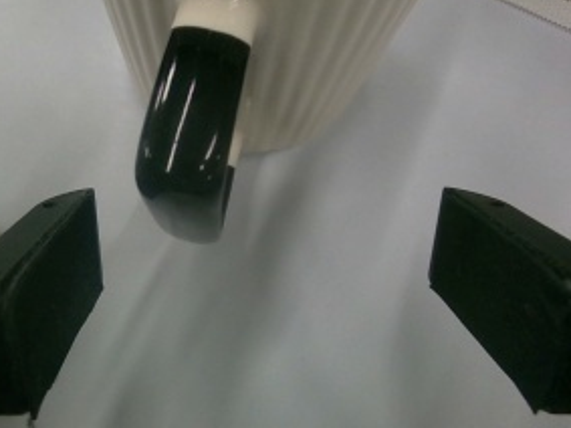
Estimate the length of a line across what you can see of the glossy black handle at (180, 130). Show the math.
Physical size ≈ 1.5 cm
Opposite edges: (143, 123), (230, 141)
Size in pixels = √((230 − 143)² + (141 − 123)²) = 89 px
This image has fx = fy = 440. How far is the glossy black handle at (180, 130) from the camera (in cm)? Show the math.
Distance from the camera = focal length × physical size ÷ size in pixels = 440 × 1.5 ÷ 89 = 7.4 cm
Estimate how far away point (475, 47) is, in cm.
17.1
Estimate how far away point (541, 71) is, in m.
0.169
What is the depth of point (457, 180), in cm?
15.4
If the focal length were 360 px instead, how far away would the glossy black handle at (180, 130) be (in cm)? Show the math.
Distance from the camera = focal length × physical size ÷ size in pixels = 360 × 1.5 ÷ 89 = 6.1 cm
